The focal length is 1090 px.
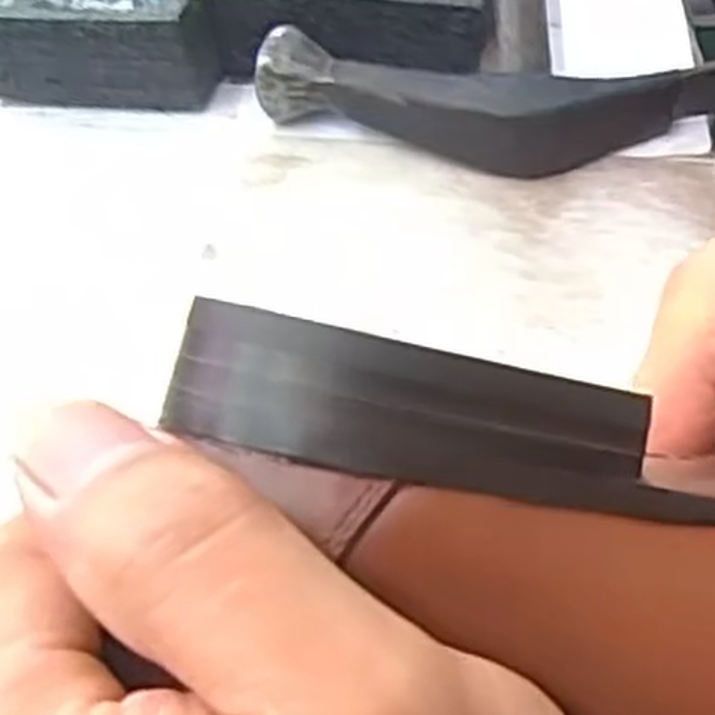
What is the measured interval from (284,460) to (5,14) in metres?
0.256

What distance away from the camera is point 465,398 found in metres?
0.156

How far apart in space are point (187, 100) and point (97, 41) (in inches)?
1.27

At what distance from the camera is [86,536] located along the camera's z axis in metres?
0.142

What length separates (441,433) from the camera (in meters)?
0.156

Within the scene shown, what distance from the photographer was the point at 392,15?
355mm

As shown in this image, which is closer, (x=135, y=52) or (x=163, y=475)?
(x=163, y=475)

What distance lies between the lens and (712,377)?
226 millimetres

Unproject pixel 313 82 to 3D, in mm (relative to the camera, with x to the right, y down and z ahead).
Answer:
(-13, -87, 346)

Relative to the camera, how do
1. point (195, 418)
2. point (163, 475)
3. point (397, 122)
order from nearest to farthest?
point (163, 475) < point (195, 418) < point (397, 122)

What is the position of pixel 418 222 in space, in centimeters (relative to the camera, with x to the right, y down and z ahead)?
(1.9, -4.1, 33.0)

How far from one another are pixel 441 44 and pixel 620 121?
2.65 inches

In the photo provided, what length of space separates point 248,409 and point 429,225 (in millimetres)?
179

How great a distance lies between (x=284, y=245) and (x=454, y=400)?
18.0 centimetres

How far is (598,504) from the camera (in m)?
0.158

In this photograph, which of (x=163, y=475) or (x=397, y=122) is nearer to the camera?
(x=163, y=475)

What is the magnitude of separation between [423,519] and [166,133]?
0.796ft

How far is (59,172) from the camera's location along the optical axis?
369mm

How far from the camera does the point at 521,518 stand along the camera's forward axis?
0.157 m

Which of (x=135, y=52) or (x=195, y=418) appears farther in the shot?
(x=135, y=52)

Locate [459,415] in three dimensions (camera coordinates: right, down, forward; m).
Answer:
(0.015, 0.008, 0.156)

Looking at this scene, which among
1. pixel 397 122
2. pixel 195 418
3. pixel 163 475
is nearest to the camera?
pixel 163 475

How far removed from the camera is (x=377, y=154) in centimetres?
35.3
